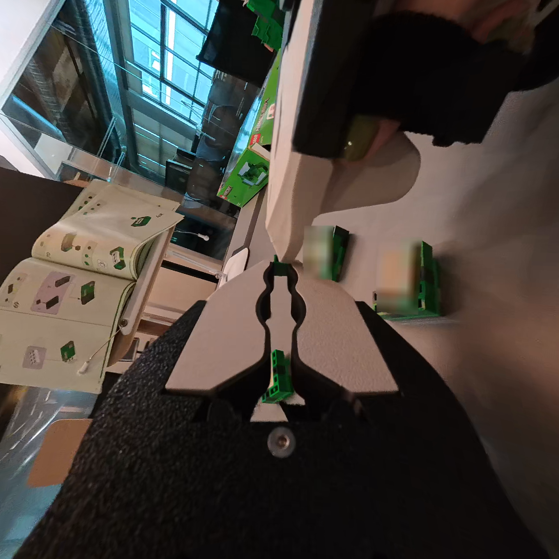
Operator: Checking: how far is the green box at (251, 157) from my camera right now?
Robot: 440 mm
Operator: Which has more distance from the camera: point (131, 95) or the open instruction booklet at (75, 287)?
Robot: Point (131, 95)
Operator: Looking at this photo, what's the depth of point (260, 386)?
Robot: 73 mm
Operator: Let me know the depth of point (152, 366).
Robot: 69 mm
